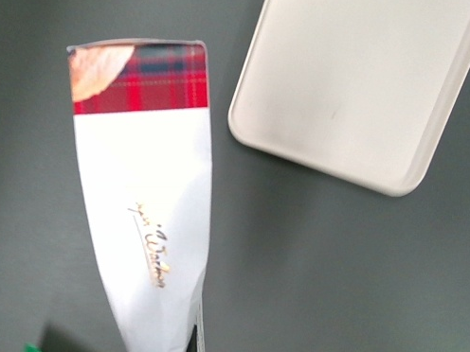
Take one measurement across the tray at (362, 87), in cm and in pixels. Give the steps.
Real span ≈ 25.9 cm
Edges: (256, 27), (455, 98)
Apparent span = √((455 − 256)² + (98 − 27)²) = 211 px
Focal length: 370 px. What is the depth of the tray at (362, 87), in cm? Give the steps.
Distance from the camera = focal length × real span ÷ apparent span = 370 × 25.9 ÷ 211 = 45.4 cm
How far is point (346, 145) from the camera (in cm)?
45.1
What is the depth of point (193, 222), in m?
0.111
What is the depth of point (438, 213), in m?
0.472
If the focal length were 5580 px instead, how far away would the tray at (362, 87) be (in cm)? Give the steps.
Distance from the camera = focal length × real span ÷ apparent span = 5580 × 25.9 ÷ 211 = 684.9 cm
